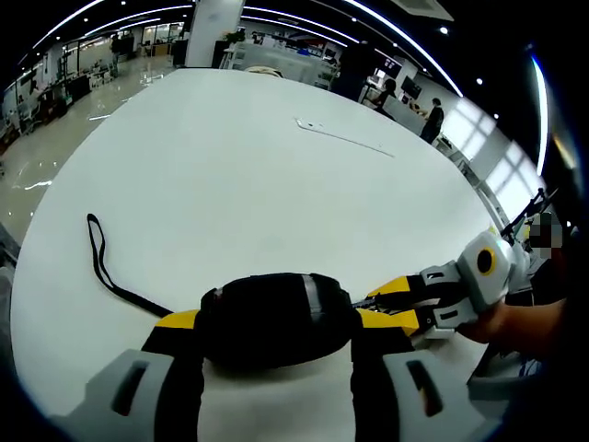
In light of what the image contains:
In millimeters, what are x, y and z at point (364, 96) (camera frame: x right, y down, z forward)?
(1566, -2535, 2959)

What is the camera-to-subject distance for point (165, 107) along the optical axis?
303mm

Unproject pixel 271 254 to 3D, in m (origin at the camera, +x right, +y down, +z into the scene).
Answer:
(-0.013, 0.028, 0.180)

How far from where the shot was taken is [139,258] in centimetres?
13.5

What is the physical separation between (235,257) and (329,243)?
0.338 ft

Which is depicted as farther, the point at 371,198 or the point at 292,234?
the point at 371,198

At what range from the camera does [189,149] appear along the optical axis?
0.236 meters

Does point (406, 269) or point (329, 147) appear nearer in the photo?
point (406, 269)

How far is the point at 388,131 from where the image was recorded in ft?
2.220

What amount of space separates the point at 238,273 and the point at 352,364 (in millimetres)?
132

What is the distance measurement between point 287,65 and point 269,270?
312.0 cm

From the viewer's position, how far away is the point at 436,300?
0.145 metres

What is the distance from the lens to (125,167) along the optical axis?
0.185m

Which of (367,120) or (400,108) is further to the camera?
(400,108)

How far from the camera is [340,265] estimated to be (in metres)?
0.195

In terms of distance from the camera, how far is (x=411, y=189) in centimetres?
38.3

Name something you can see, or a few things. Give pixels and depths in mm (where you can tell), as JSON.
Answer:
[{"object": "black tape measure", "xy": [277, 318], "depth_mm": 71}, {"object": "thin black strap", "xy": [98, 258]}]

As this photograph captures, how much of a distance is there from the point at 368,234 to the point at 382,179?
17.7cm
